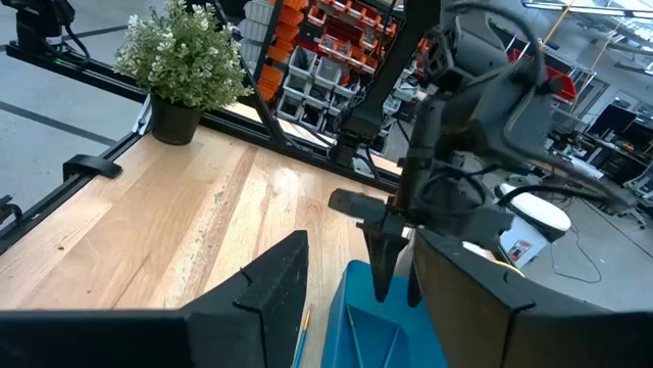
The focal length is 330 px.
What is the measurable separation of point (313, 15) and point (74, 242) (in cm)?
215.8

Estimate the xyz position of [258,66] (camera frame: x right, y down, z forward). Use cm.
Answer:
(-54.4, -92.3, 257.7)

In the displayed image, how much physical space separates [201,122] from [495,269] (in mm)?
668

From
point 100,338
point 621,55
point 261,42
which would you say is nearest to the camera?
point 100,338

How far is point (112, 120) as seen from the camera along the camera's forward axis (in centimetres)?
201.1

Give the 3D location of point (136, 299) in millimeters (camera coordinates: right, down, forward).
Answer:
(-190, 113, 323)

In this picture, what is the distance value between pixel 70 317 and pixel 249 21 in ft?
9.08

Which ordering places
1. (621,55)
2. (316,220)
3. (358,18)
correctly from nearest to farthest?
(316,220)
(358,18)
(621,55)

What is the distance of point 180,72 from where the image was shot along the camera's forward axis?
0.45 m

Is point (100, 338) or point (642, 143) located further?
point (642, 143)

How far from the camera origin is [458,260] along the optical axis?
0.261 ft

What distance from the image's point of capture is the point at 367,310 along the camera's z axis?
43.3 centimetres

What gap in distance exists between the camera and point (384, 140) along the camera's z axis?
243.8 cm

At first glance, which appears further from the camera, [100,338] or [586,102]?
[586,102]

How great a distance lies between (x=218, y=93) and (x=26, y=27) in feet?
1.24

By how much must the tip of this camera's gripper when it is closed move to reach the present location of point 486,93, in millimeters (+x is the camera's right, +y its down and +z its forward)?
(108, -86, 135)

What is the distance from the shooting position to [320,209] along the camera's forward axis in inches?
23.06

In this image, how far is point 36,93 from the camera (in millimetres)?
1917

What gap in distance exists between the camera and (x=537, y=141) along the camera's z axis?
0.24m

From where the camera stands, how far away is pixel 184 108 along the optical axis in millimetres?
516

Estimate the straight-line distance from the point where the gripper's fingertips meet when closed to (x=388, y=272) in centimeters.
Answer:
22.5

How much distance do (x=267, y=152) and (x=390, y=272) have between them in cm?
42.8

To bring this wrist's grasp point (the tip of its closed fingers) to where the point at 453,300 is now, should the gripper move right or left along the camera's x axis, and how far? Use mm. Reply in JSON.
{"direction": "right", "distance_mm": 20}

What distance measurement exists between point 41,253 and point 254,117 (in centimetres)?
49.3

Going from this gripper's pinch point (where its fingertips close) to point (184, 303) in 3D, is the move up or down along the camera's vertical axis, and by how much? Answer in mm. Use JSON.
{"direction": "down", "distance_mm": 104}

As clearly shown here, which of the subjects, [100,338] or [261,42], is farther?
[261,42]

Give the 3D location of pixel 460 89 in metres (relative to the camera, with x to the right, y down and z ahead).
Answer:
(0.121, -0.087, 0.300)
